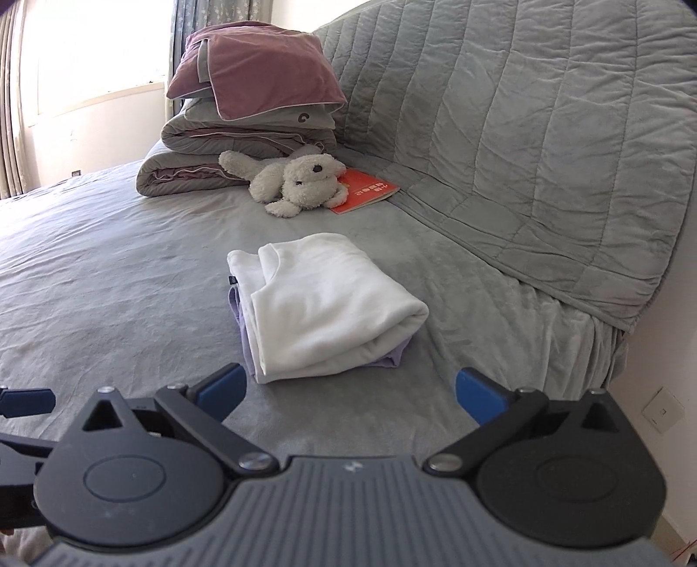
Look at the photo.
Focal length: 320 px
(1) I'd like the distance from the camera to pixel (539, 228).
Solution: Approximately 18.0 in.
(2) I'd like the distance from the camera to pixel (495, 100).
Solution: Approximately 19.7 in.
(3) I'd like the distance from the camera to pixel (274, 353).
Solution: Approximately 10.9 in.
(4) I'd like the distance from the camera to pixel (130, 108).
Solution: Approximately 70.8 in.
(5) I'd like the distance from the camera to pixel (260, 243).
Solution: Approximately 21.6 in.
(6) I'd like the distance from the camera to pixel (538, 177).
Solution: Approximately 17.6 in.
